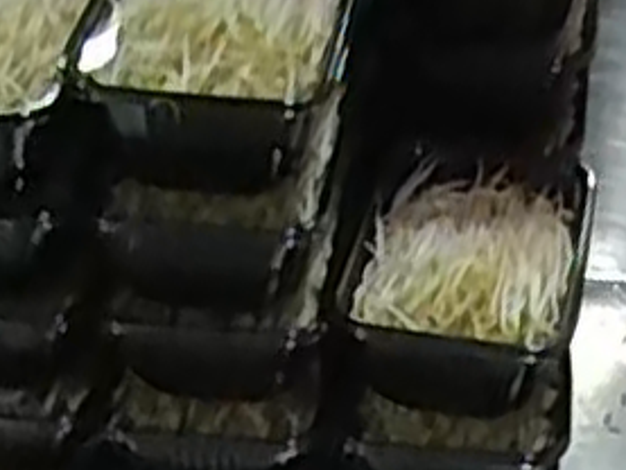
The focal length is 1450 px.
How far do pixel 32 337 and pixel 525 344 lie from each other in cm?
25.1

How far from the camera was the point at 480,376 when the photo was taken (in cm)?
71.1

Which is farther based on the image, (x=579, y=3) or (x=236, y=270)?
(x=579, y=3)

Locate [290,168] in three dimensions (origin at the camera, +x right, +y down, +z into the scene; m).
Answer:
(-0.010, -0.032, 0.700)

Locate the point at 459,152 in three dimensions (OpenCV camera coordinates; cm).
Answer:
(8.4, -4.7, 82.2)

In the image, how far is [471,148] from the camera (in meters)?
0.822

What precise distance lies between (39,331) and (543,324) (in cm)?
25.4

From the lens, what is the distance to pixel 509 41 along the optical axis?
80.8 cm

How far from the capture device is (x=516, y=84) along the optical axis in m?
0.824

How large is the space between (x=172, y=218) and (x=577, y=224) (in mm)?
226

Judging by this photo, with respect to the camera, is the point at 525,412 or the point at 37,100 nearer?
the point at 37,100

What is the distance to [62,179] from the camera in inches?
27.03

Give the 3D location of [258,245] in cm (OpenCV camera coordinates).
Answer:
(-2.5, 0.5, 69.5)

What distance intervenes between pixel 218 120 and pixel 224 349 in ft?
0.422

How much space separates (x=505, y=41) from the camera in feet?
2.654

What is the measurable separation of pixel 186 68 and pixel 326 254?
0.469 feet

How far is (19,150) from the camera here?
2.225 ft

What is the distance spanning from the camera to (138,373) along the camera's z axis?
75.6 cm

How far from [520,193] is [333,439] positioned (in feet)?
0.567

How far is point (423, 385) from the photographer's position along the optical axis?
28.70 inches
